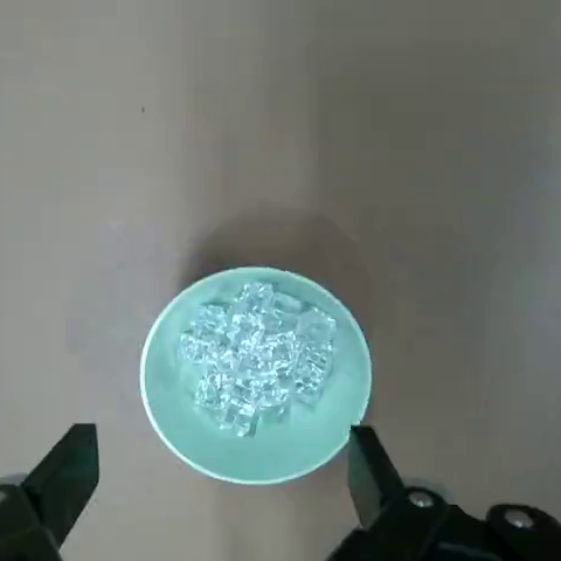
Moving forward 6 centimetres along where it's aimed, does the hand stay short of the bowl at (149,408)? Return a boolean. True
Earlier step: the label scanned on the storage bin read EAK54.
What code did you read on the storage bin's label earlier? EAK54
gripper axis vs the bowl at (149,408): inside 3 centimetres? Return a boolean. False
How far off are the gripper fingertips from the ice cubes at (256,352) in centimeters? Approx. 14 centimetres.
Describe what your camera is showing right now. A pale green bowl holding a pile of clear, ice-like cubes sits on a plain greyish-beige surface, with two black gripper fingers at the lower edge of the view.
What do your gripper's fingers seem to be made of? Black plastic or metal
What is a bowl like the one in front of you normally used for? Holding or serving food
